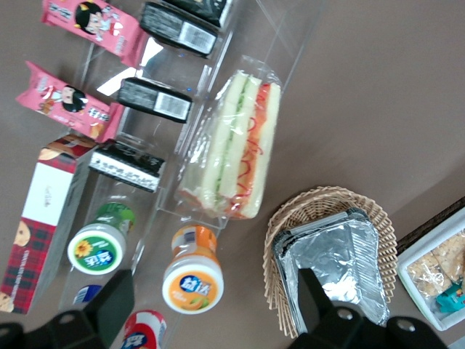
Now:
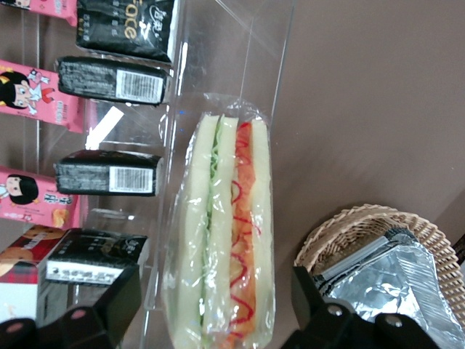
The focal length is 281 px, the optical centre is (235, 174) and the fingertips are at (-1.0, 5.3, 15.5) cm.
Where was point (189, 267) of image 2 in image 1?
[215, 156]
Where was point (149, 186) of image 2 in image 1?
[183, 114]
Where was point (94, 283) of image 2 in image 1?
[122, 179]
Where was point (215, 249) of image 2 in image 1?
[232, 152]
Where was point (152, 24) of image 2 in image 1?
out of view
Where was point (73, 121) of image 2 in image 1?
[127, 55]
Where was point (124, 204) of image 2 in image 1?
[145, 137]
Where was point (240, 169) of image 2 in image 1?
[257, 111]
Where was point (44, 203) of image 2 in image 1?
[87, 115]
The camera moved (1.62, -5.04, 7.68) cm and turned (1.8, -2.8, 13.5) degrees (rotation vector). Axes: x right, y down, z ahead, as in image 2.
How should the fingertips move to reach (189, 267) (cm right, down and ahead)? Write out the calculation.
Match in image 1: (215, 156)
Lens distortion: small
With the camera's turn undone = (215, 156) rotated by (-1.8, 2.8, -13.5) degrees = (226, 168)
Shift in y = 168 − 267 = -99 px
Pixels from centre = 168 − 174 = -6 px
Depth = (focal length × move down − pixels from centre × move ahead) / shift = (281 × (-5.04) − (-6) × 7.68) / (-99) = (-1416.24 − (-46.08)) / (-99) = -1370.16 / (-99) = 13.8 cm
Right of the camera = (x − centre x) × depth / focal length = (189 − 235) × 13.8 / 281 = -2.3 cm
Down from the camera = (y − centre y) × depth / focal length = (267 − 174) × 13.8 / 281 = 4.6 cm
Offset = (right, down, depth) − fingertips = (-2.3, 4.6, 13.8) − (-1.0, 5.3, 15.5) = (-1.3, -0.7, -1.7) cm
Between the fingers? maybe
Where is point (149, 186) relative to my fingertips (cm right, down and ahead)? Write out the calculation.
Match in image 1: (183, 114)
Lens distortion: small
With the camera's turn undone = (183, 114) rotated by (-1.8, 2.8, -13.5) degrees = (186, 136)
Shift in y = 136 − 186 = -50 px
Pixels from centre = 136 − 174 = -38 px
Depth = (focal length × move down − pixels from centre × move ahead) / shift = (281 × (-5.04) − (-38) × 7.68) / (-50) = (-1416.24 − (-291.84)) / (-50) = -1124.4 / (-50) = 22.5 cm
Right of the camera = (x − centre x) × depth / focal length = (149 − 235) × 22.5 / 281 = -6.9 cm
Down from the camera = (y − centre y) × depth / focal length = (186 − 174) × 22.5 / 281 = 1.0 cm
Offset = (right, down, depth) − fingertips = (-6.9, 1.0, 22.5) − (-1.0, 5.3, 15.5) = (-5.9, -4.3, 7.0) cm
Between the fingers? no
